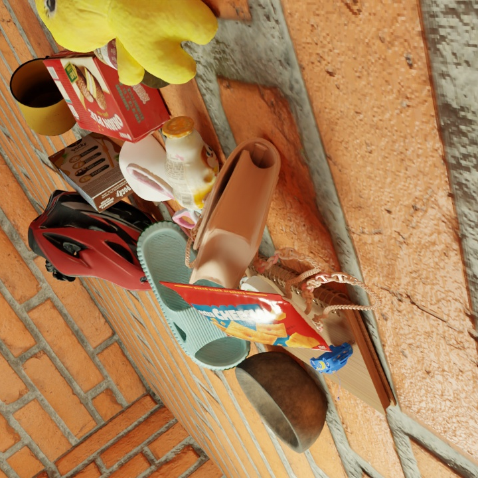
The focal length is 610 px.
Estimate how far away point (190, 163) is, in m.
0.666
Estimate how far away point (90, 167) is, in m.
1.011
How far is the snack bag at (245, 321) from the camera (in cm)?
60.9
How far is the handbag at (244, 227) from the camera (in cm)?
63.2
